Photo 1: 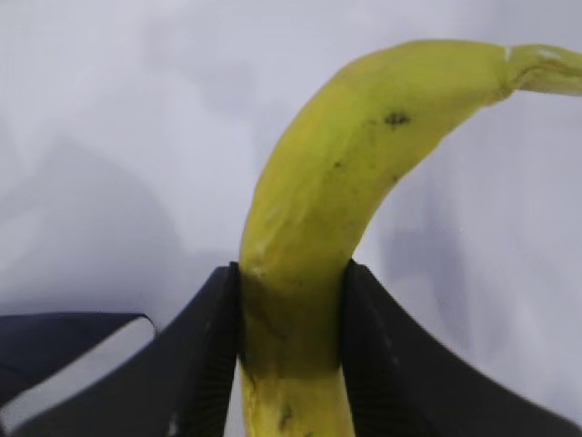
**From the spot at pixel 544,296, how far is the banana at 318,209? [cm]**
17.7 cm.

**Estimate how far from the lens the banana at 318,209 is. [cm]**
10.3 cm.

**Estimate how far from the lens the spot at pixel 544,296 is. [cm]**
22.5 cm.

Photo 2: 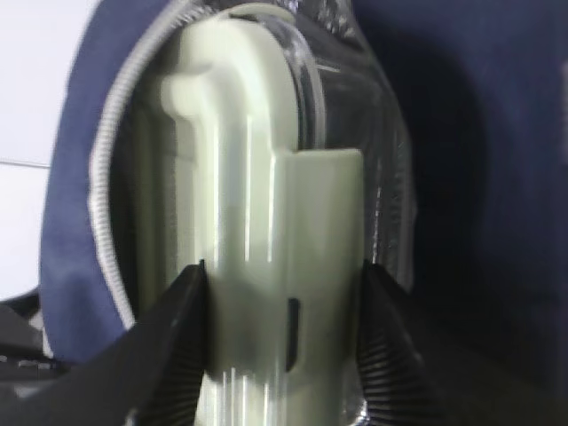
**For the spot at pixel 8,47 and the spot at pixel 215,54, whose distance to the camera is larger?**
The spot at pixel 8,47.

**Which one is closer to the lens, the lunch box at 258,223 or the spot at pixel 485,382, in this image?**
The spot at pixel 485,382.

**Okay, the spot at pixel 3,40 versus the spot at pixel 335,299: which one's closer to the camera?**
The spot at pixel 335,299.

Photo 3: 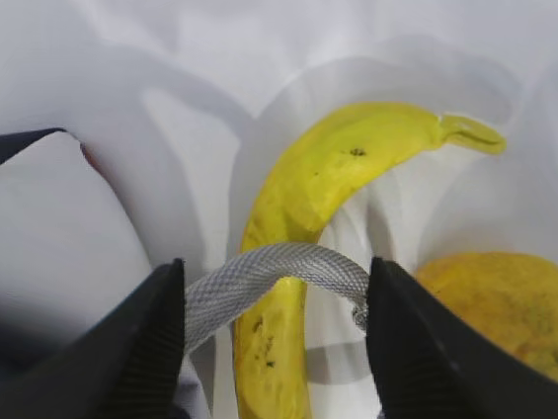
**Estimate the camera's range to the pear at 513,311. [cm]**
16.6 cm.

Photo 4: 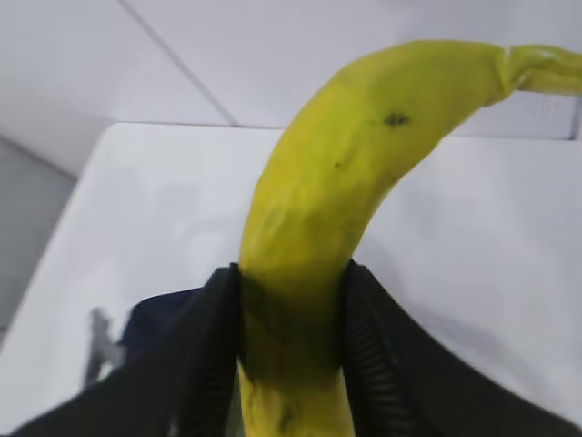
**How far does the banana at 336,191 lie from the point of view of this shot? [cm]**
10.3 cm.

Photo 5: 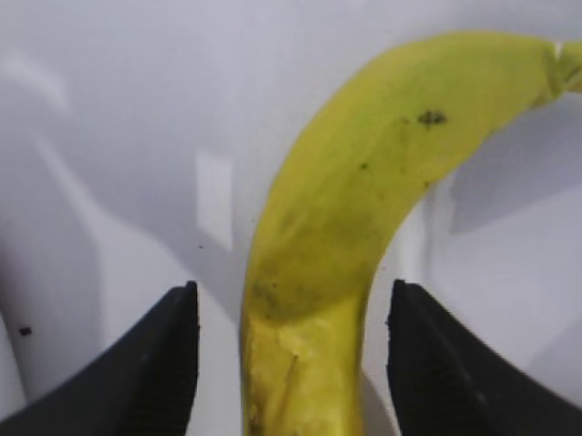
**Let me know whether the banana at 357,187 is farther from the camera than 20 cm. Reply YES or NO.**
NO.

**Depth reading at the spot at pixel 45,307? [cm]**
16.6 cm.

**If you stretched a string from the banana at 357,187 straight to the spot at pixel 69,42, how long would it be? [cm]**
10.0 cm.

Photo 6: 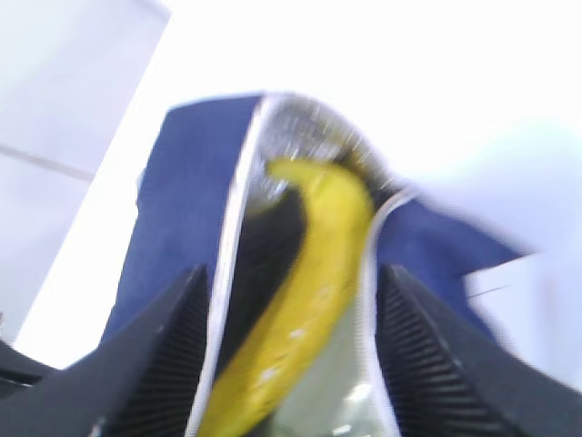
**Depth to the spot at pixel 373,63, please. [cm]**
31.5 cm.

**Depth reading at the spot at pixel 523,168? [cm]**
23.7 cm.

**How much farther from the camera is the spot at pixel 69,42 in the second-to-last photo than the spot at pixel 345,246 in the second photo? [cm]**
5.7 cm.

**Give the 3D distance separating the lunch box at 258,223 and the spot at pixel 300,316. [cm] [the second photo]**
2.2 cm.

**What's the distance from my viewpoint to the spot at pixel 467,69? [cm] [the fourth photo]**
10.5 cm.

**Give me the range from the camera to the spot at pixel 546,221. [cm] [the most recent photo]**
22.8 cm.

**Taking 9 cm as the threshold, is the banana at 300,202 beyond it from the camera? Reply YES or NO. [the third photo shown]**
YES.

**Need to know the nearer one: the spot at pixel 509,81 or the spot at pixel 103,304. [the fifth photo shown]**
The spot at pixel 509,81.

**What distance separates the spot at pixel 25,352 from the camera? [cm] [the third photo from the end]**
62.2 cm.

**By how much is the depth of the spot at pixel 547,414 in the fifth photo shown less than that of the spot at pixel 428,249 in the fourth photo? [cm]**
36.3 cm.

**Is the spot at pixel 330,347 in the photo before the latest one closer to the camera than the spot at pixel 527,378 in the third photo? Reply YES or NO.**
NO.

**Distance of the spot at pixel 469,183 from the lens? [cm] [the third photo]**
21.3 cm.

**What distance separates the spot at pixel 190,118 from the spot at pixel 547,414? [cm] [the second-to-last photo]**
11.5 cm.

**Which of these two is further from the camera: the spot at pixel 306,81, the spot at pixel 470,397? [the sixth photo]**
The spot at pixel 306,81.

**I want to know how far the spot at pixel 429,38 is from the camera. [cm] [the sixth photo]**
28.5 cm.

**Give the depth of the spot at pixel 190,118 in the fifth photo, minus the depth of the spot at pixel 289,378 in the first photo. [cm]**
3.9 cm.

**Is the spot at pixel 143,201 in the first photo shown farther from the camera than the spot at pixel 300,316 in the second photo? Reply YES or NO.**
YES.

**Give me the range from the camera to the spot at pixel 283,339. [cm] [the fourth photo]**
10.9 cm.

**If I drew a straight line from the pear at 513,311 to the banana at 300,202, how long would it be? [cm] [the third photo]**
8.1 cm.

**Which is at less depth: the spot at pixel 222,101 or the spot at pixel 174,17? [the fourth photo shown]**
The spot at pixel 174,17.

